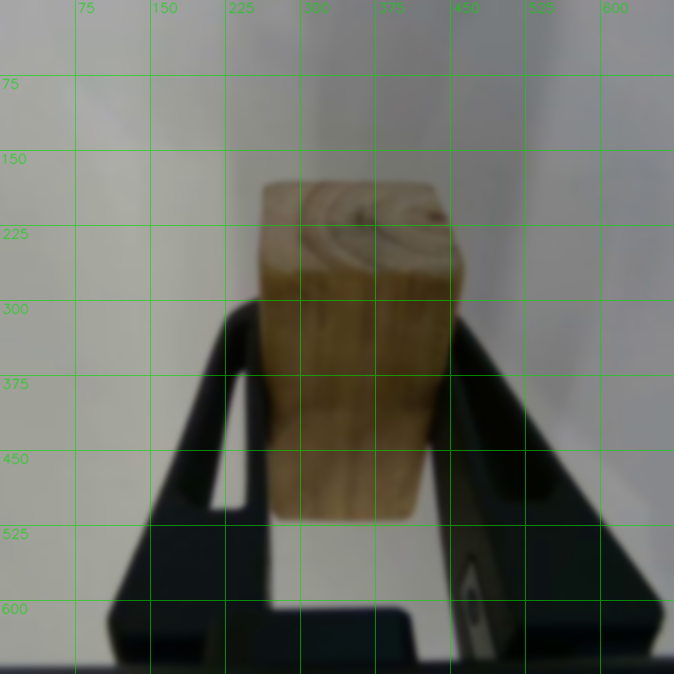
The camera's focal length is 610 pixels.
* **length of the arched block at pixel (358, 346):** 64 mm
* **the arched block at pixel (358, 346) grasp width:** 29 mm
